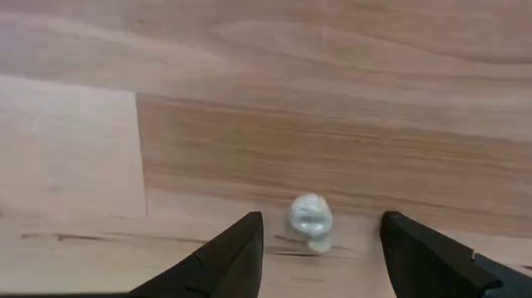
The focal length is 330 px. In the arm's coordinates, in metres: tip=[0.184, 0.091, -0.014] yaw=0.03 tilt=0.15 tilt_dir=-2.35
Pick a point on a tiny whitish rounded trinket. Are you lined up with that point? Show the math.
Tiny whitish rounded trinket: at (311, 218)
Spot straight below the gripper: (328, 223)
Gap right in the image ≈ -0.005 m
Gap up in the image ≈ 0.004 m
Image right, in the arm's axes = (cos(yaw), sin(yaw)) = (cos(0.03), sin(0.03)) = (1.000, 0.030)
Image up, in the arm's axes = (-sin(yaw), cos(yaw)) = (-0.030, 1.000)
Move = gap right × image right + gap up × image up = -0.005 × (1.000, 0.030) + 0.004 × (-0.030, 1.000) = (-0.005, 0.004) m
Goal = tip + move = (0.184, 0.091) + (-0.005, 0.004) = (0.179, 0.095) m
Length of the move = √((-0.005)² + 0.004²) = 0.006 m
Lined up (within 0.02 m)? 0.006 < 0.02, so yes
